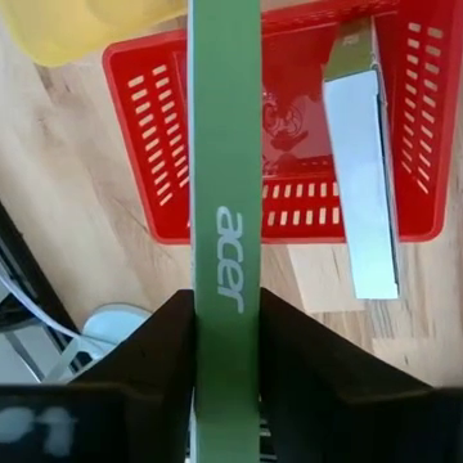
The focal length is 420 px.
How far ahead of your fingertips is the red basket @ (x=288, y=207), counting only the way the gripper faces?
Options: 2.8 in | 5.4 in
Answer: 5.4 in
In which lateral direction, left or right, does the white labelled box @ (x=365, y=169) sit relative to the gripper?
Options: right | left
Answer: right
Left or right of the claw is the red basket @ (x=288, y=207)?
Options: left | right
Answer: right
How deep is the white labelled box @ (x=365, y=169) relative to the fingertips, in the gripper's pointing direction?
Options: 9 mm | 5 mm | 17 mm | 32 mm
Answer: 32 mm
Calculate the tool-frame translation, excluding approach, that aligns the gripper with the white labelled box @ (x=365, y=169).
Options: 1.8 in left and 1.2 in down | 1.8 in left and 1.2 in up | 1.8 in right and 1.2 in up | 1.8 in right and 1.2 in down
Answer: 1.8 in right and 1.2 in up
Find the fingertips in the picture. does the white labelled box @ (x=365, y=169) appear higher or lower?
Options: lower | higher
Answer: higher
